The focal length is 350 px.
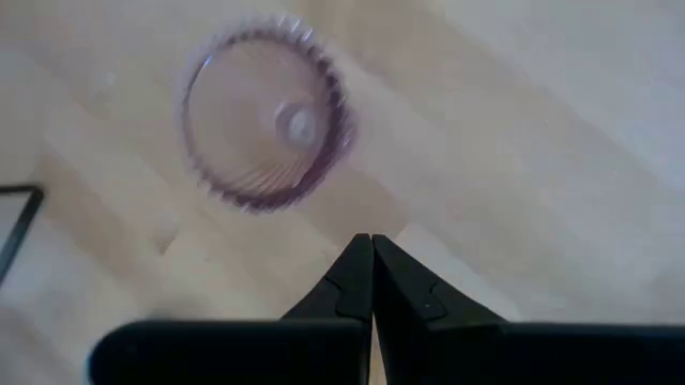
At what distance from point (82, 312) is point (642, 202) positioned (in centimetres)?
38.5

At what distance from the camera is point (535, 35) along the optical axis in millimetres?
178

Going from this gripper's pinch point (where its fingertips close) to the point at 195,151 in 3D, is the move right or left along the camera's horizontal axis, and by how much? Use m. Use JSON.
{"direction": "left", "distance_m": 0.067}

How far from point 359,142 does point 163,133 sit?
0.452 ft

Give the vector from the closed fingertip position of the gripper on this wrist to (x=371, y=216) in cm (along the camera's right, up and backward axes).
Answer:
(0.8, 0.3, -10.0)

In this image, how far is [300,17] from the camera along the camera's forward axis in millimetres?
206

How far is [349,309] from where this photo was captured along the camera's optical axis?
0.204 ft

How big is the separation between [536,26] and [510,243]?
0.378 ft

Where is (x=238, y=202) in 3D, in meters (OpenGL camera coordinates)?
(-0.039, -0.004, -0.133)

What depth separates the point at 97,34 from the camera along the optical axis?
24.3 cm

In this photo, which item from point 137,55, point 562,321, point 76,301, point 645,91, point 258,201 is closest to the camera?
point 258,201

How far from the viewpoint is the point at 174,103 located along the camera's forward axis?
0.234m

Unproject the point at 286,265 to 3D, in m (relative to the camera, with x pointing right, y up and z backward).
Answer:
(-0.035, -0.049, -0.227)

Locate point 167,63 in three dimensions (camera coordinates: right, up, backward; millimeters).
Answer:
(-116, 86, -232)

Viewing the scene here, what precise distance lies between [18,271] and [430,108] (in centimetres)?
35.2

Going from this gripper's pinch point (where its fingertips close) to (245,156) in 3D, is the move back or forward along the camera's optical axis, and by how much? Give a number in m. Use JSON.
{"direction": "forward", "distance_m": 0.025}

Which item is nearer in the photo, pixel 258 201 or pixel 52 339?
pixel 258 201

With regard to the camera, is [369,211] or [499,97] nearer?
[499,97]

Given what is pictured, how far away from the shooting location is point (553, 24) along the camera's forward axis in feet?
0.574

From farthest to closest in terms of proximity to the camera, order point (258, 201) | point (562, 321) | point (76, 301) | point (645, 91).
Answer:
1. point (76, 301)
2. point (562, 321)
3. point (645, 91)
4. point (258, 201)

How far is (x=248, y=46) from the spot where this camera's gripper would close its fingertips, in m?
0.086

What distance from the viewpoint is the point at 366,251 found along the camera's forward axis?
0.298ft

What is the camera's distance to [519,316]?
195 millimetres

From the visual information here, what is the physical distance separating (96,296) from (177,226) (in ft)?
0.326

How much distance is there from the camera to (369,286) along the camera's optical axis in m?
0.072

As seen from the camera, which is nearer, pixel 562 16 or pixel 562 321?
pixel 562 16

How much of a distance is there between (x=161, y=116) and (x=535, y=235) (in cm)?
24.7
